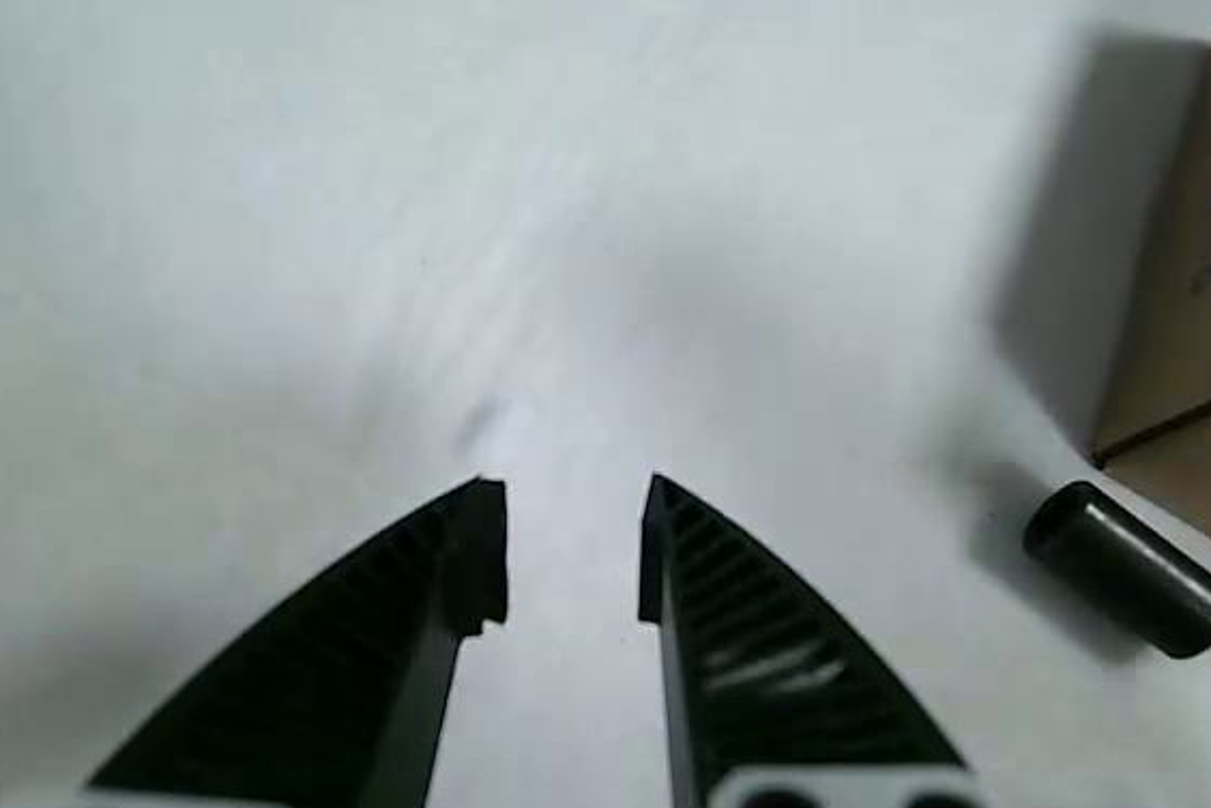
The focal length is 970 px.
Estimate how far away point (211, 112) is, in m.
0.199
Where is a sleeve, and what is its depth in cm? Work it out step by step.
Pixel: (1130, 568)
Edge pixels: (1101, 610), (1158, 535)
Apparent size = sqrt((1158 - 1101)^2 + (610 - 535)^2) = 94 px
Actual size: about 1.8 cm
Distance from the camera = focal length * actual size / apparent size = 970 * 1.8 / 94 = 18.6 cm
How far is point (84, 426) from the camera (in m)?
0.168
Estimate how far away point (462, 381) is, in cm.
18.5
